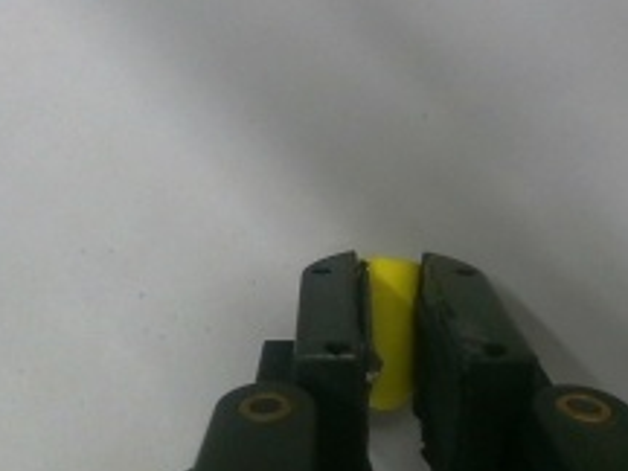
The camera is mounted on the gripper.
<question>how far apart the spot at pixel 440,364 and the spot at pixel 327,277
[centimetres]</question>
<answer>2.0 cm</answer>
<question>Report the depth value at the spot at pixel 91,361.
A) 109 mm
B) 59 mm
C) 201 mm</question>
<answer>A) 109 mm</answer>
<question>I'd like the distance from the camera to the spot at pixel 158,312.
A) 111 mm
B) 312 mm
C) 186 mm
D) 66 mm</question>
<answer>A) 111 mm</answer>
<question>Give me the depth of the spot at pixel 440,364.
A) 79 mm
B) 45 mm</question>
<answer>A) 79 mm</answer>
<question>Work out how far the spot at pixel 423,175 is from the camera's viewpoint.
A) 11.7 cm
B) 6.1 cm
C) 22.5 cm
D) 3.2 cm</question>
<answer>A) 11.7 cm</answer>
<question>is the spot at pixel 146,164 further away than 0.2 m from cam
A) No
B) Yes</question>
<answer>A) No</answer>
